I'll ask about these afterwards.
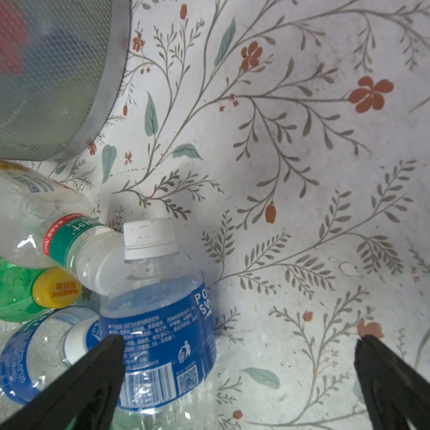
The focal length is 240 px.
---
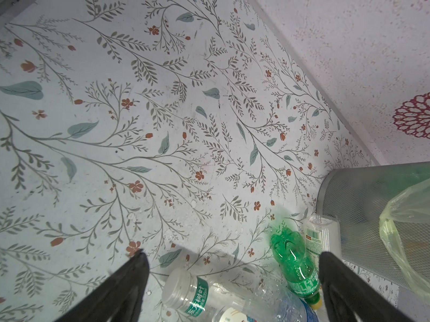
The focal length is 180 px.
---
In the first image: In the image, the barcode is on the left.
